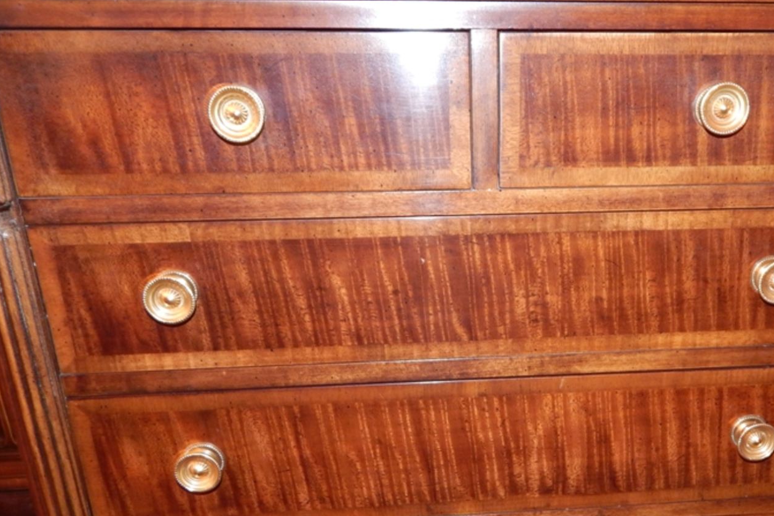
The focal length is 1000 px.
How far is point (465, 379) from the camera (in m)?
0.98
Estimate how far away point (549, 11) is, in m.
0.86
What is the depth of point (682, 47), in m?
0.89
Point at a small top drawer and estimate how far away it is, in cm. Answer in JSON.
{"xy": [181, 109], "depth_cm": 86.2}
